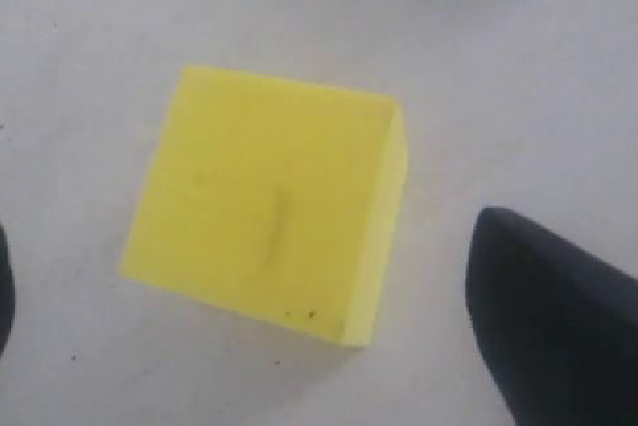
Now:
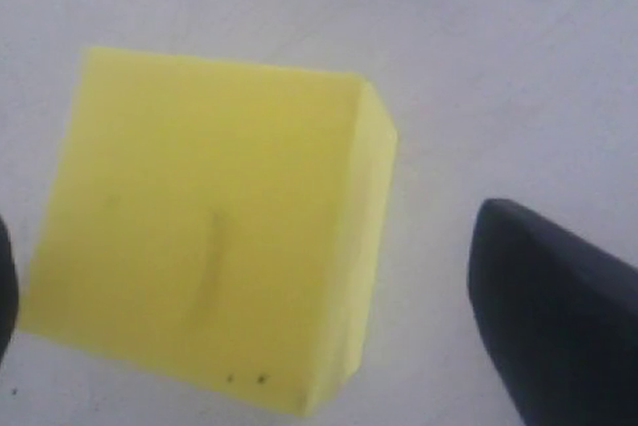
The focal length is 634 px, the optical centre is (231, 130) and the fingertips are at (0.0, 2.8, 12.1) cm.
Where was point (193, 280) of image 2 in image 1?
[262, 240]
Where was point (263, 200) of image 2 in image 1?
[317, 185]
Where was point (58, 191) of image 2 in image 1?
[159, 169]
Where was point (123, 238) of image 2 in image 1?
[208, 207]
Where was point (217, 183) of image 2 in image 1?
[282, 170]
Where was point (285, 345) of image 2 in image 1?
[329, 291]
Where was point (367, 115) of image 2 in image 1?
[395, 130]
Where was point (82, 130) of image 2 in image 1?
[178, 126]
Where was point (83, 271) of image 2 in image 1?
[176, 231]
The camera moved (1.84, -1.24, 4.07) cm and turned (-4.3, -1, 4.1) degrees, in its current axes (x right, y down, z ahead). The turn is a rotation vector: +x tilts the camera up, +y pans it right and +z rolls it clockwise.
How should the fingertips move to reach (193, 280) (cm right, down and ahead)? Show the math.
Same point in image 1: (262, 240)
Lens distortion: small
Corrected for the turn = (262, 240) rotated by (4.3, 1, -4.1) degrees = (279, 189)
Shift in y = 189 - 280 = -91 px
Pixels from centre = 189 - 130 = 59 px
Depth = (focal length × move down - pixels from centre × move ahead) / shift = (634 × (-1.24) - 59 × 4.07) / (-91) = (-786.16 - 240.13) / (-91) = -1026.29 / (-91) = 11.3 cm
Right of the camera = (x - centre x) × depth / focal length = (193 - 231) × 11.3 / 634 = -0.7 cm
Down from the camera = (y - centre y) × depth / focal length = (280 - 130) × 11.3 / 634 = 2.7 cm
Offset = (right, down, depth) - fingertips = (-0.7, 2.7, 11.3) - (0.0, 2.8, 12.1) = (-0.7, -0.1, -0.8) cm
Would the fingertips close on that exact spot? yes
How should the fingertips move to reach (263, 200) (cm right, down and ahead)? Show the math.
Same point in image 1: (317, 185)
Lens distortion: small
Corrected for the turn = (317, 185) rotated by (4.3, 1, -4.1) degrees = (330, 131)
Shift in y = 131 - 200 = -69 px
Pixels from centre = 131 - 130 = 1 px
Depth = (focal length × move down - pixels from centre × move ahead) / shift = (634 × (-1.24) - 1 × 4.07) / (-69) = (-786.16 - 4.07) / (-69) = -790.23 / (-69) = 11.5 cm
Right of the camera = (x - centre x) × depth / focal length = (263 - 231) × 11.5 / 634 = 0.6 cm
Down from the camera = (y - centre y) × depth / focal length = (200 - 130) × 11.5 / 634 = 1.3 cm
Offset = (right, down, depth) - fingertips = (0.6, 1.3, 11.5) - (0.0, 2.8, 12.1) = (0.6, -1.5, -0.6) cm
Would the fingertips close on that exact spot? maybe
